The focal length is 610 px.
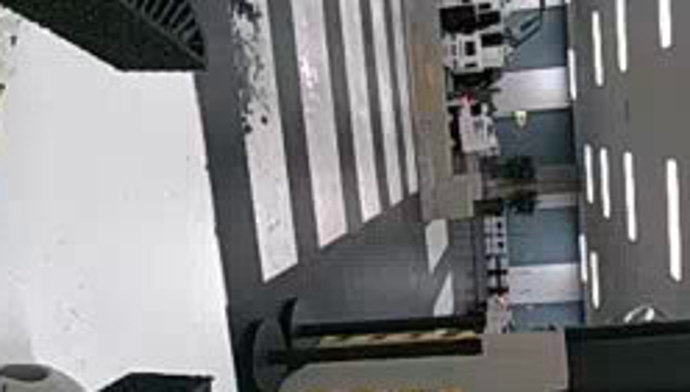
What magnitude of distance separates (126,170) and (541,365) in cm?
233.8

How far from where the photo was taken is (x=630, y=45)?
24.516 feet

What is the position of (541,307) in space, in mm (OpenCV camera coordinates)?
(4677, 2658, 13848)

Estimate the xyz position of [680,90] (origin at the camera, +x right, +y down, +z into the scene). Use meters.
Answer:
(3.203, -1.022, 5.431)

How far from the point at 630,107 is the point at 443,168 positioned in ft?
9.18

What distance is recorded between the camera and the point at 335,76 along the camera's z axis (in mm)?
3827

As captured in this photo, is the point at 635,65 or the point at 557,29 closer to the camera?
the point at 635,65

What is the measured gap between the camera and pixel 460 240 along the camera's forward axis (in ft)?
33.83

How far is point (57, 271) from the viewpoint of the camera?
44.9cm

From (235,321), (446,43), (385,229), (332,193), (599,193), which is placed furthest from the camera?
(599,193)

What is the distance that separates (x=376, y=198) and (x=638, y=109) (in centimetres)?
445.8

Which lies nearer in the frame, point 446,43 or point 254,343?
point 254,343

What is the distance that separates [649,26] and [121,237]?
7171mm

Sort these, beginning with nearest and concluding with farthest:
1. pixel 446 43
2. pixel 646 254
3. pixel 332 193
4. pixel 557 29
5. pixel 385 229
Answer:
pixel 332 193, pixel 385 229, pixel 646 254, pixel 446 43, pixel 557 29

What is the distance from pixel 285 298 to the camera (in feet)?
9.07

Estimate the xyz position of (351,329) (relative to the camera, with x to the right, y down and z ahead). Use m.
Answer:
(0.038, 0.611, 2.758)

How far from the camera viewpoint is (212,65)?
2.31 metres

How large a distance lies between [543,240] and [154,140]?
46.375 ft

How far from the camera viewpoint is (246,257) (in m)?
2.44

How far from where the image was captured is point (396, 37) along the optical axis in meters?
5.90

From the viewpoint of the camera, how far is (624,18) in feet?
24.77

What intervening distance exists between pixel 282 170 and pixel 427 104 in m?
4.44
